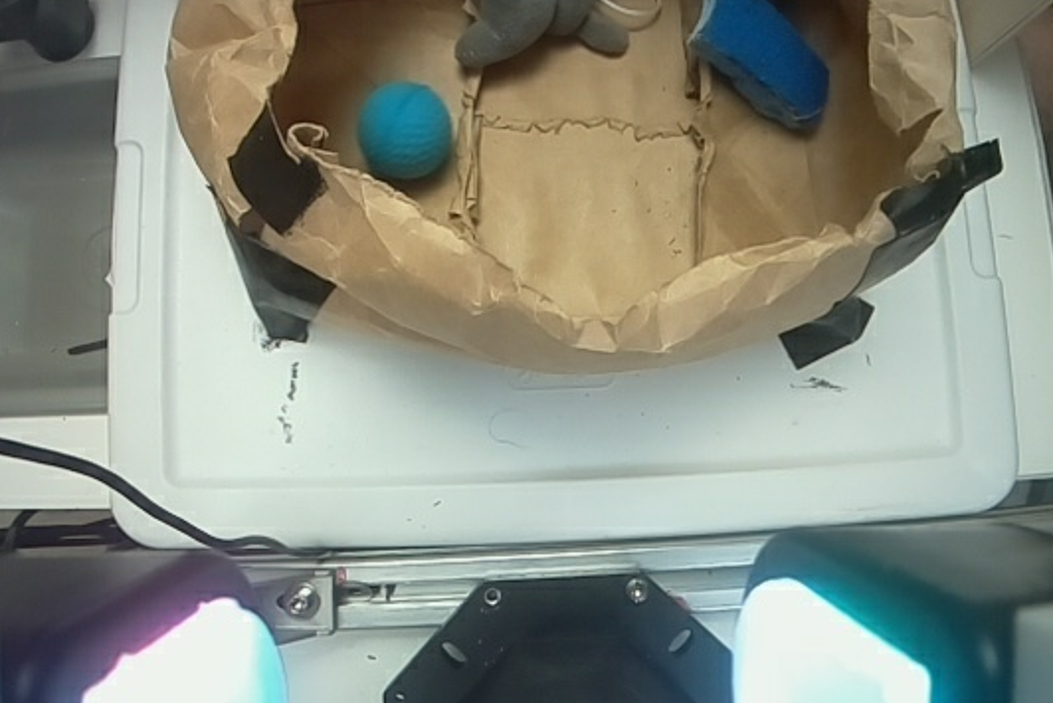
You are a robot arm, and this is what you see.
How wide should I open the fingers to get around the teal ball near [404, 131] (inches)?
About 1.6 inches
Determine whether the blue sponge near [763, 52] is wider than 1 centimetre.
Yes
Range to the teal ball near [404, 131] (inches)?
About 10.7 inches
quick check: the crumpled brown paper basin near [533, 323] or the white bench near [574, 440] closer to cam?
The crumpled brown paper basin
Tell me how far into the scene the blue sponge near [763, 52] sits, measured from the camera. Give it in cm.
About 27.0 centimetres
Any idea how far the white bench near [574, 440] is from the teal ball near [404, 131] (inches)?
About 6.0 inches
